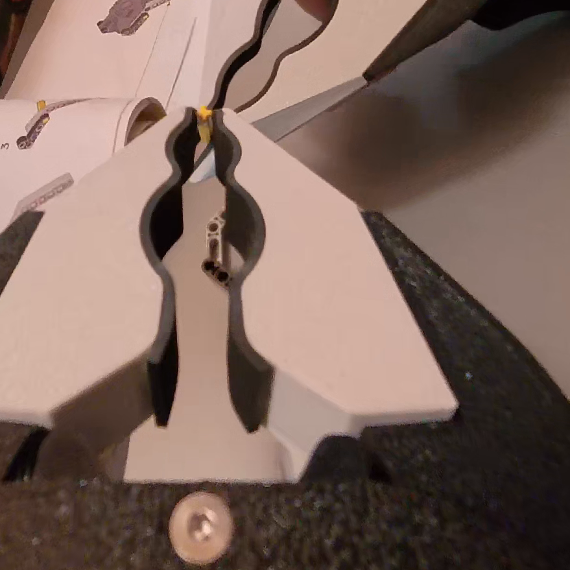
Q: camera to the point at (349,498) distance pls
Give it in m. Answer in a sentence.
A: It's about 0.06 m away.
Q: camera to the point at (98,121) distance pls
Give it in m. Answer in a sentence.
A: It's about 0.23 m away.
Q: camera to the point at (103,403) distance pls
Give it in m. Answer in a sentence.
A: It's about 0.07 m away.
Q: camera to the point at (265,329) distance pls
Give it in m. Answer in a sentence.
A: It's about 0.08 m away.
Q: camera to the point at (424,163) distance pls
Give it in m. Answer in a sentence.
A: It's about 0.25 m away.
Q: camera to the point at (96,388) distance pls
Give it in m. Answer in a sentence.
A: It's about 0.07 m away.
